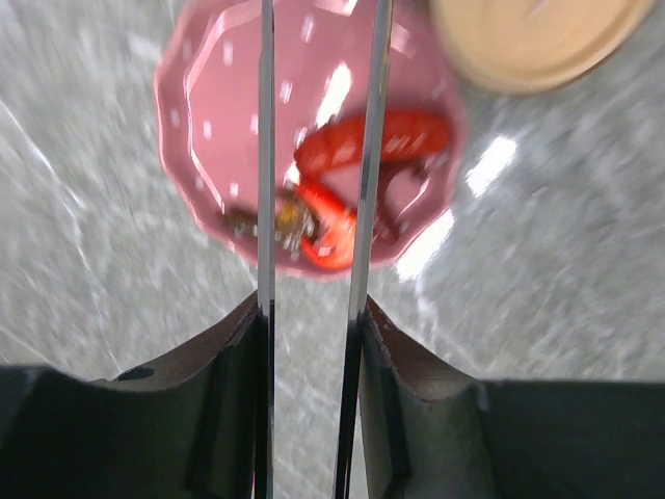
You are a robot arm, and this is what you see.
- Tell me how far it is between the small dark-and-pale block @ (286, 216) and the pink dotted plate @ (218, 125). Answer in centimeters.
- Just about 7.6 centimetres.
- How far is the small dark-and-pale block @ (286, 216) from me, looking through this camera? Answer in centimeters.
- Depth: 28.9 centimetres.
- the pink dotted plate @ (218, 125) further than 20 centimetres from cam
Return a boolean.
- True
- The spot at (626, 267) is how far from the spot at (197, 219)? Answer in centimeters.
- Roughly 30.5 centimetres.
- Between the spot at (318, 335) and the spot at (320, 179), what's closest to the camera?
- It looks like the spot at (320, 179) is nearer.
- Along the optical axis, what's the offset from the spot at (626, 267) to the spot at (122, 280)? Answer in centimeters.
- Around 8.5 centimetres deeper.
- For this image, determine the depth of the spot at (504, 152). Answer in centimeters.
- It's about 25.8 centimetres away.
